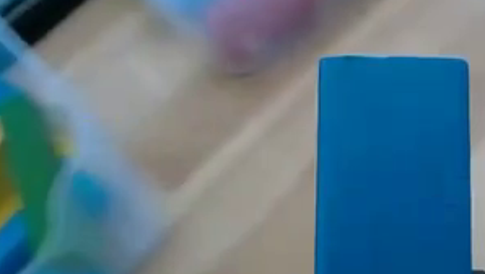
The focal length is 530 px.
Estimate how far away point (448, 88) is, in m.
0.097
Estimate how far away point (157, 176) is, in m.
0.267
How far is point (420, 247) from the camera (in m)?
0.093
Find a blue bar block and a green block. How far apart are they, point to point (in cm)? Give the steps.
Blue bar block: pixel (0, 258), depth: about 23.2 cm
Green block: pixel (33, 160), depth: about 22.2 cm
Difference in the image plane: about 4.7 cm
Depth difference = 23.2 - 22.2 = 1.0 cm
Total distance = sqrt(difference in the image plane^2 + depth difference^2) = sqrt(4.7^2 + 1.0^2) = 4.8 cm
